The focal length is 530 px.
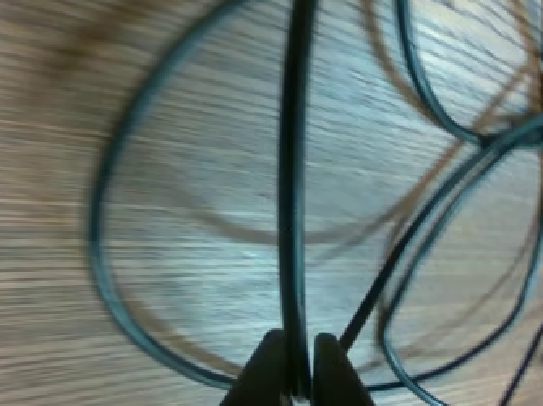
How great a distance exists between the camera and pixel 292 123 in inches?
4.49

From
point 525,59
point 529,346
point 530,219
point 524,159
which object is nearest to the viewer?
point 525,59

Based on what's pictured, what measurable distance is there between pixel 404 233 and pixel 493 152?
1.55 inches

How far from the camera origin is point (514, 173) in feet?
0.579

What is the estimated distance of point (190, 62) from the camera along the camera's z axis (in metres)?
0.100

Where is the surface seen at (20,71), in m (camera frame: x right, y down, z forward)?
(-0.041, -0.021, 0.087)

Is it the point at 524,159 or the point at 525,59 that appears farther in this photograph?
the point at 524,159

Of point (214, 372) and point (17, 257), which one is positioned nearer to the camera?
point (17, 257)

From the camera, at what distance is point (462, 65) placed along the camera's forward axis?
0.137m

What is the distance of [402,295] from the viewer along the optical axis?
0.585ft

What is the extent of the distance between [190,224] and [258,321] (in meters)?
0.043

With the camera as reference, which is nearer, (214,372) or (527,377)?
(214,372)

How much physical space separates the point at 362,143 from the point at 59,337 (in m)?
0.083

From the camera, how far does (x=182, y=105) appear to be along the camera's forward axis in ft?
0.341

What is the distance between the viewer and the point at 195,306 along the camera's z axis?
0.439ft

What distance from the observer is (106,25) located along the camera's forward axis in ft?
0.293

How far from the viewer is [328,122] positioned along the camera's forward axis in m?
0.124

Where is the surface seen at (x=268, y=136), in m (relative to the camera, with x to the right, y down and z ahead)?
(-0.001, -0.015, 0.118)

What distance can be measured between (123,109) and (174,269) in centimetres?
4.2

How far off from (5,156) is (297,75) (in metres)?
0.057

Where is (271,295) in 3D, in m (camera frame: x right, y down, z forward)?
(0.000, 0.025, 0.146)

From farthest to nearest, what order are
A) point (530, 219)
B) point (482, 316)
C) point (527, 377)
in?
1. point (527, 377)
2. point (482, 316)
3. point (530, 219)

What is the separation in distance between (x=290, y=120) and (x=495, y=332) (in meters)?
0.173
